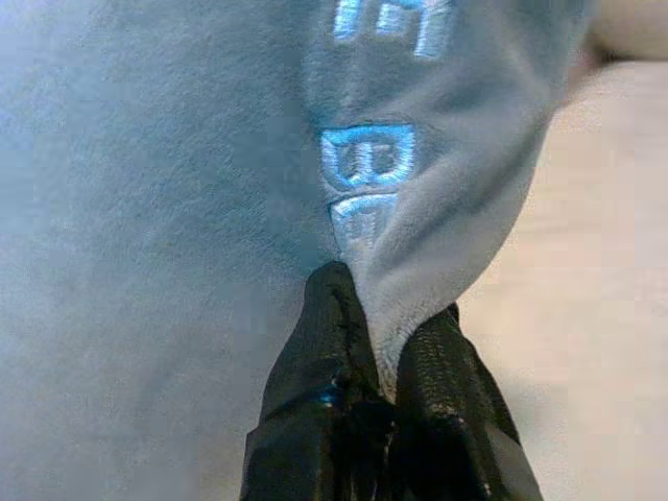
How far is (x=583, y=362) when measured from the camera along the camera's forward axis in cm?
32.3

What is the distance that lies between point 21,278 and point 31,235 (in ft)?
0.05

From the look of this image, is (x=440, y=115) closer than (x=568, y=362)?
Yes

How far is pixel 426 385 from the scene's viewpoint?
0.06 meters

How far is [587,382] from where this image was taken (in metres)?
0.31

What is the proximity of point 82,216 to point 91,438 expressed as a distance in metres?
0.07

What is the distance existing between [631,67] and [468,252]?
101.3cm

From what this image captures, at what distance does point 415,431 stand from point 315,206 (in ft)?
0.18

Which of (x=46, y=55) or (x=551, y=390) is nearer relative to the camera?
(x=46, y=55)

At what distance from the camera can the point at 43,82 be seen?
0.328 ft

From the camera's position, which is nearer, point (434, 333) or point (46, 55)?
point (434, 333)

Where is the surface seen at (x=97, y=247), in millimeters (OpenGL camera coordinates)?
(-60, -1, -107)

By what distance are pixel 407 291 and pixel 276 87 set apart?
0.05m

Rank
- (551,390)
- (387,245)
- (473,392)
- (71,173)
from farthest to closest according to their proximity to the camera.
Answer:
(551,390) → (71,173) → (387,245) → (473,392)

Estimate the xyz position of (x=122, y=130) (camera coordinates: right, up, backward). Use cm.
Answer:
(-4.8, 2.6, -9.7)

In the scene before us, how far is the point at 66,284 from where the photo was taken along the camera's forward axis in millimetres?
113

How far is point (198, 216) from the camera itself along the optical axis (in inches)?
3.95

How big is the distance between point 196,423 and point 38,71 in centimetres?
10.0

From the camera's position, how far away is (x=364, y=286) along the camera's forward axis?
78 mm

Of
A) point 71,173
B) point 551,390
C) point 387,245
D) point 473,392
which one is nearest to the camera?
point 473,392

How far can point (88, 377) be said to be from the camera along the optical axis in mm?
123

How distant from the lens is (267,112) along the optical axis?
0.310 feet

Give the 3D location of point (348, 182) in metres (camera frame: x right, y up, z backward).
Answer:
(0.003, 0.014, -0.096)
